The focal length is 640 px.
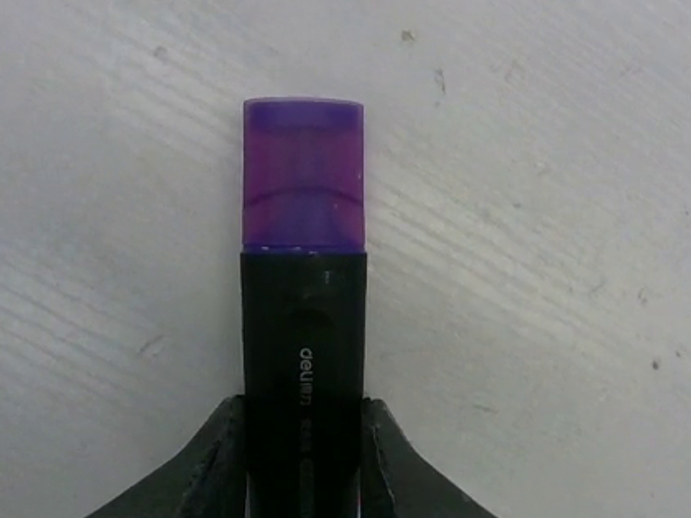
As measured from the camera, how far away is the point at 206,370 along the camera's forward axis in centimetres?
14.9

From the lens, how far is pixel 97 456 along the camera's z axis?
0.147 metres

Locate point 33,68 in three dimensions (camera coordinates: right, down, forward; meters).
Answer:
(-0.068, -0.042, 0.143)

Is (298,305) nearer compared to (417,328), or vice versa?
(298,305)

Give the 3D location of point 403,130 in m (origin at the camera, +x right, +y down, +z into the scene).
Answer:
(0.014, -0.030, 0.152)

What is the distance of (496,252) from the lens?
6.11 inches

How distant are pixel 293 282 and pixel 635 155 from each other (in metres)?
0.091

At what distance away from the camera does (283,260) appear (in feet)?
0.435

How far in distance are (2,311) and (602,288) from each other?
0.142 m

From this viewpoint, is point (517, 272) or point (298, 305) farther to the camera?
point (517, 272)

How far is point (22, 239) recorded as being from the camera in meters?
0.144

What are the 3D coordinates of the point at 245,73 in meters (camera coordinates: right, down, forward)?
(-0.022, -0.042, 0.148)

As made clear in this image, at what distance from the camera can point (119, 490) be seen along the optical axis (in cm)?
14.7

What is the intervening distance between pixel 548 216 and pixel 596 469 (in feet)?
0.217

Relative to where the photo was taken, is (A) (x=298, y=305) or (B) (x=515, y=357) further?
(B) (x=515, y=357)

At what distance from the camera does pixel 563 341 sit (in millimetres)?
158

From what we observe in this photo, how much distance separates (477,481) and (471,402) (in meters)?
0.020

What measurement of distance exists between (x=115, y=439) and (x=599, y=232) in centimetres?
12.6

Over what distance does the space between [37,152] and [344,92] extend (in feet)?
0.229

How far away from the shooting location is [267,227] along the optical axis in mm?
134

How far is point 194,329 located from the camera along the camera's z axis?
0.148 meters
